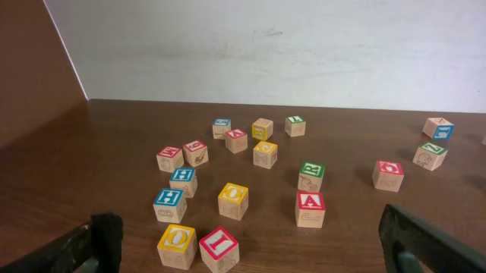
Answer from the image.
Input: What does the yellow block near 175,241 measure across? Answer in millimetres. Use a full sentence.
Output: The real width of the yellow block near 175,241 is roughly 30 mm.
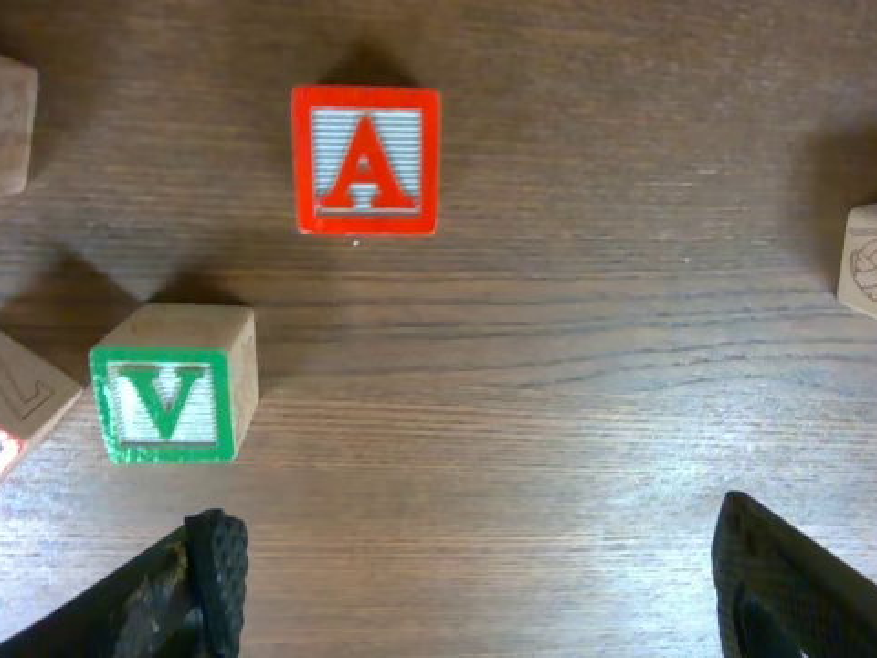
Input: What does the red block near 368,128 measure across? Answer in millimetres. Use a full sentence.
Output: The real width of the red block near 368,128 is roughly 30 mm.
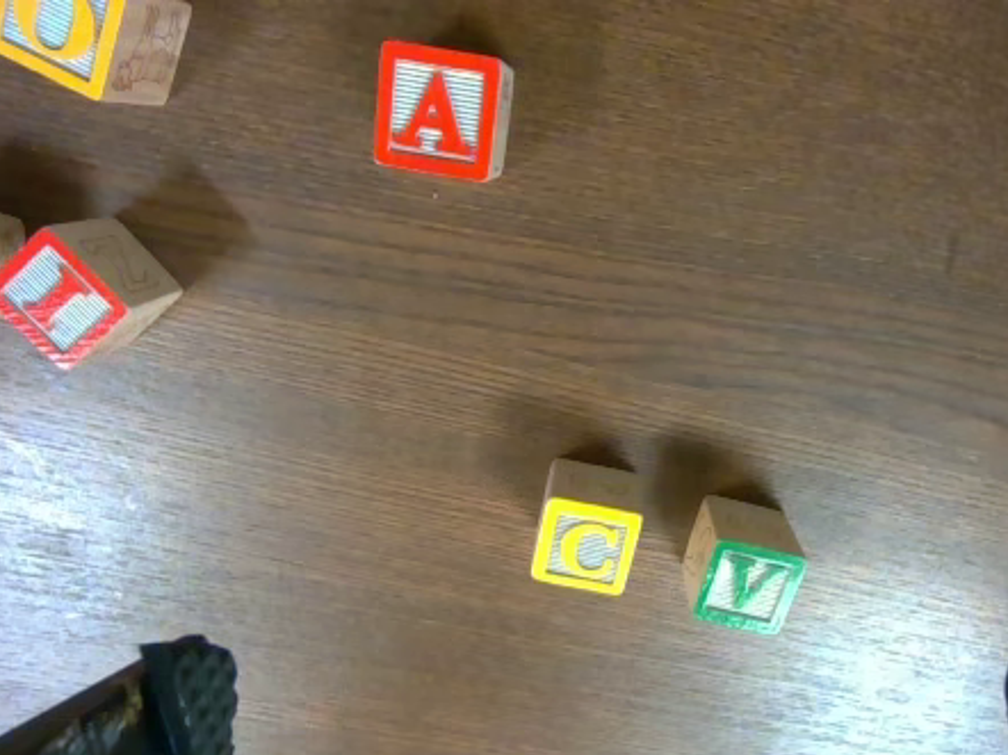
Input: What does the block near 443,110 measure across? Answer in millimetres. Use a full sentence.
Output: The real width of the block near 443,110 is roughly 33 mm.
